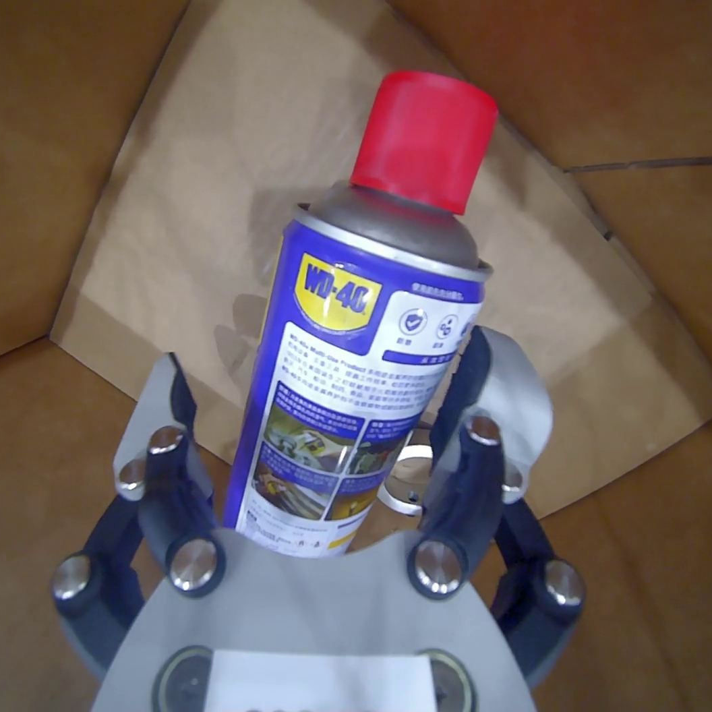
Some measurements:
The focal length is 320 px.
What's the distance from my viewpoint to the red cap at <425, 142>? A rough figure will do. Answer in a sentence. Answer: The camera sees the red cap at <425, 142> at a depth of 7 centimetres.
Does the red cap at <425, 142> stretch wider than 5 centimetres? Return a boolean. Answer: false
